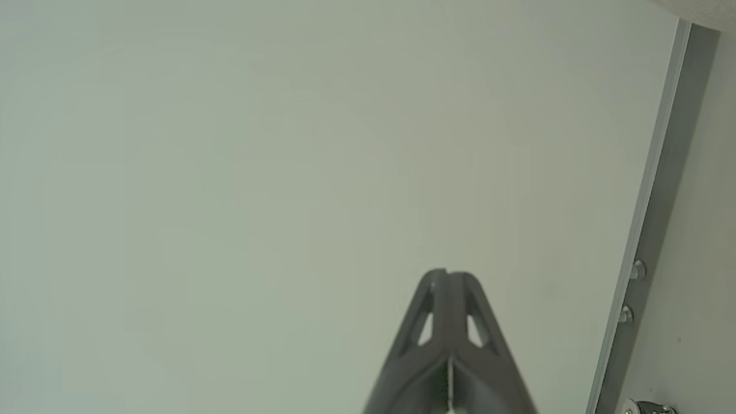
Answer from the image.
<question>Estimate how far from the lens point (174,160) is. Use cm. Just the number.</question>
<answer>68.5</answer>
<question>What is the depth value of point (421,147), in cm? Just the number.</question>
<answer>67.6</answer>
<question>Taking depth into account, what's the distance between point (254,354) and point (189,232), in cm? Just the number.</question>
<answer>22.1</answer>
<question>What's the range from the camera to point (273,190), in cm? Just the number.</question>
<answer>69.8</answer>
